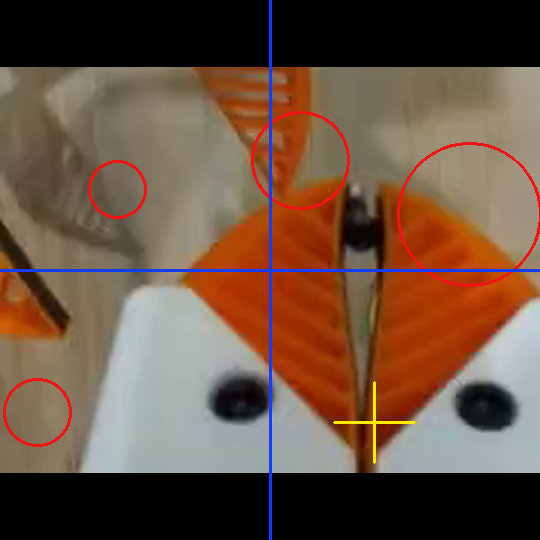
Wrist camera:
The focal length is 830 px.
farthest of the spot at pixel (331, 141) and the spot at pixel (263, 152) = the spot at pixel (331, 141)
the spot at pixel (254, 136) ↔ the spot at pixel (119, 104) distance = 177 millimetres
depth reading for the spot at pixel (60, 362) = 490 millimetres
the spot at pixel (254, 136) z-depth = 298 millimetres
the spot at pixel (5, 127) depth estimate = 456 millimetres
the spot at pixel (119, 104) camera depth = 453 millimetres
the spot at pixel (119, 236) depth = 472 millimetres
